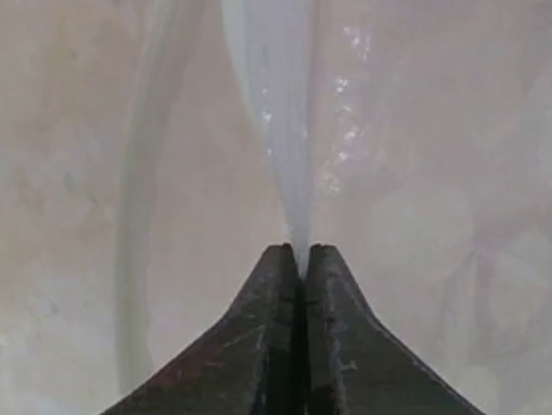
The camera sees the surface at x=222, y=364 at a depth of 9.6 cm.
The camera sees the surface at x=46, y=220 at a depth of 33.4 cm.
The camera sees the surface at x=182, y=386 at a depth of 9.0 cm.
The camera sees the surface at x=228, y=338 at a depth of 10.4 cm.
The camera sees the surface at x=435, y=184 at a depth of 22.9 cm.
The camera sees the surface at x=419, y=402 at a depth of 8.5 cm.
